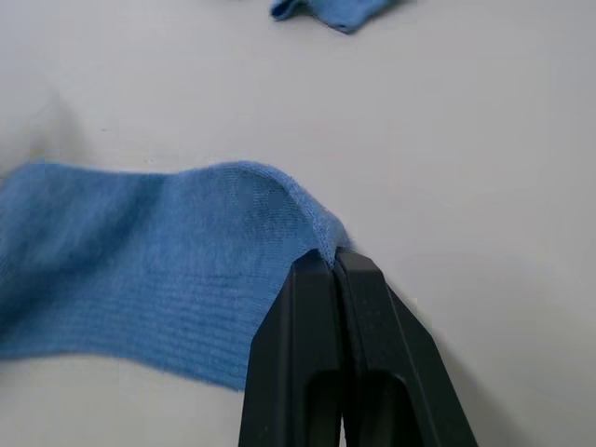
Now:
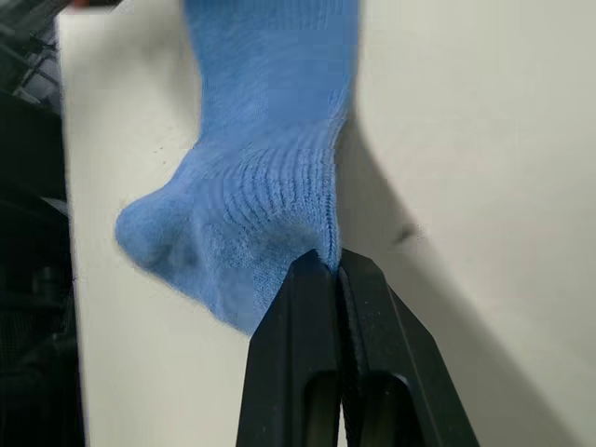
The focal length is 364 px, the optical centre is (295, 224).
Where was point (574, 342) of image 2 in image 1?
out of view
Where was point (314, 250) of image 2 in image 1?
on the gripper
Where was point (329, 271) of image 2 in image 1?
on the gripper
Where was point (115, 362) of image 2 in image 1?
out of view
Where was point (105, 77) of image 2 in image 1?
out of view
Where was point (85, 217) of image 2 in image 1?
out of view
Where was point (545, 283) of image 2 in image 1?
out of view
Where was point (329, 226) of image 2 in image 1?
moved
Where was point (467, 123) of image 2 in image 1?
hidden
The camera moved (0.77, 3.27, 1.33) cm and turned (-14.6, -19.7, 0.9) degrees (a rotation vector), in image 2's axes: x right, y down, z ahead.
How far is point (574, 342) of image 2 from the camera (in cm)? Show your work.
Same point in image 1: out of view, so can't triangulate
Depth ≈ 8.3 cm
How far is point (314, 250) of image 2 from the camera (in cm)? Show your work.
Same point in image 1: it moves with the camera, so can't triangulate
Depth ≈ 9.2 cm
